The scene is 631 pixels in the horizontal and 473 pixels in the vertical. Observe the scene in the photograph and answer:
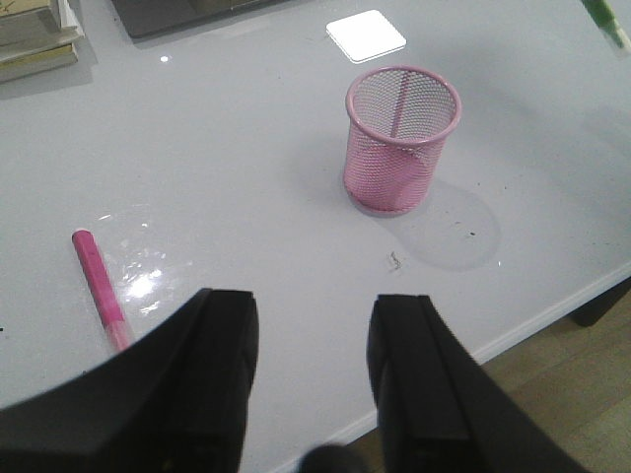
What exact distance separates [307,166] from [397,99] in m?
0.108

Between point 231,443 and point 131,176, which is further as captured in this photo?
point 131,176

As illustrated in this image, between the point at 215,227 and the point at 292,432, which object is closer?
the point at 292,432

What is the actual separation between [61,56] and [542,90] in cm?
53.1

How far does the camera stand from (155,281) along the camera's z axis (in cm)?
39.8

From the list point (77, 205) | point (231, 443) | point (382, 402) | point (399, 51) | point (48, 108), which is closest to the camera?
point (231, 443)

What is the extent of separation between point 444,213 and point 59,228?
0.341 m

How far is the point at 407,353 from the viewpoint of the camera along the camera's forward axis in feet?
0.303

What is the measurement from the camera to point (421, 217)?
1.426 ft

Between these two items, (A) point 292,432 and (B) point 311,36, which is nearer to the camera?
(A) point 292,432

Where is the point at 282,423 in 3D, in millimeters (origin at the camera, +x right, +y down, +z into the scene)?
(-24, 145, 338)

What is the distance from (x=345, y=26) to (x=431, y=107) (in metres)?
0.246

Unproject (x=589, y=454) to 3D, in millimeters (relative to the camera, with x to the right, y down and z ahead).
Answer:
(585, 515, 1042)

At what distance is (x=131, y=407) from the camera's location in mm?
70

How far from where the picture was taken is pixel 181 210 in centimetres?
43.9

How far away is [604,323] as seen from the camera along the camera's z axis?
3.971 feet

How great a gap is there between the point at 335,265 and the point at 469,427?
33.4 cm

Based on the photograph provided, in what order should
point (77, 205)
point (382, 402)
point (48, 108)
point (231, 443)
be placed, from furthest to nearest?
point (48, 108)
point (77, 205)
point (382, 402)
point (231, 443)

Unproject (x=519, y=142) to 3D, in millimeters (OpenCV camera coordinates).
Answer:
(203, -72, 487)

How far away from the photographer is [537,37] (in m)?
0.582

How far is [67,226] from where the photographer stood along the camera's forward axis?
1.406 feet

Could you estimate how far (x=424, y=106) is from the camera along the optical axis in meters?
0.409

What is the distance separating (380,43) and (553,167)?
0.801 feet
